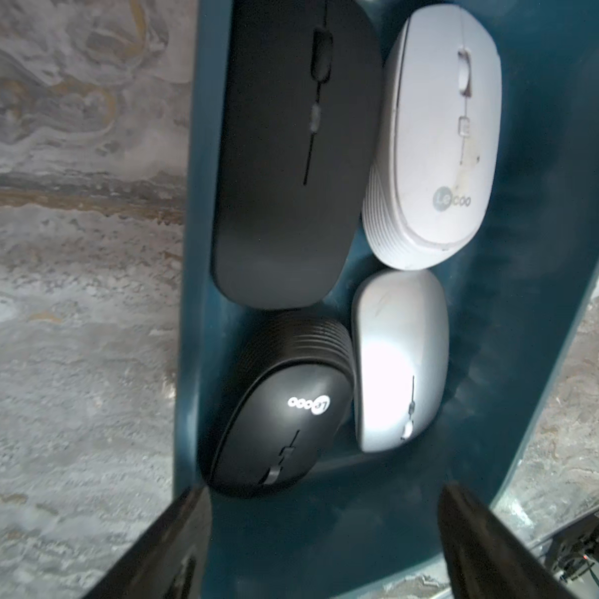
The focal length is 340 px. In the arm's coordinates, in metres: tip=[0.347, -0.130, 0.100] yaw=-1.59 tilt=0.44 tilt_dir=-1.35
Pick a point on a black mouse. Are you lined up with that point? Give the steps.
Black mouse: at (288, 398)
Where the gripper would land: (272, 392)
Gap right in the picture: about 0.006 m
Gap up in the picture: about -0.005 m
Picture right, in the arm's axes = (cos(yaw), sin(yaw)) = (cos(-1.59), sin(-1.59)) = (-0.019, -1.000)
Picture up, in the arm's axes = (-sin(yaw), cos(yaw)) = (1.000, -0.019)
Move = gap right * picture right + gap up * picture up = 0.006 * (-0.019, -1.000) + (-0.005) * (1.000, -0.019) = (-0.005, -0.006) m
Goal = tip + move = (0.347, -0.130) + (-0.005, -0.006) = (0.342, -0.136) m
Distance to move = sqrt((-0.005)^2 + (-0.006)^2) = 0.008 m
Lined up (within 0.02 m)? 0.008 < 0.02, so yes
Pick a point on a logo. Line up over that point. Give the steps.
Logo: at (318, 406)
Where the gripper would land: (272, 392)
Gap right in the picture: about 0.020 m
Gap up in the picture: about -0.013 m
Picture right, in the arm's axes = (cos(yaw), sin(yaw)) = (cos(-1.59), sin(-1.59)) = (-0.019, -1.000)
Picture up, in the arm's axes = (-sin(yaw), cos(yaw)) = (1.000, -0.019)
Move = gap right * picture right + gap up * picture up = 0.020 * (-0.019, -1.000) + (-0.013) * (1.000, -0.019) = (-0.013, -0.020) m
Goal = tip + move = (0.347, -0.130) + (-0.013, -0.020) = (0.334, -0.150) m
Distance to move = sqrt((-0.013)^2 + (-0.020)^2) = 0.024 m
Already lined up (within 0.02 m)? 0.024 >= 0.02, so no
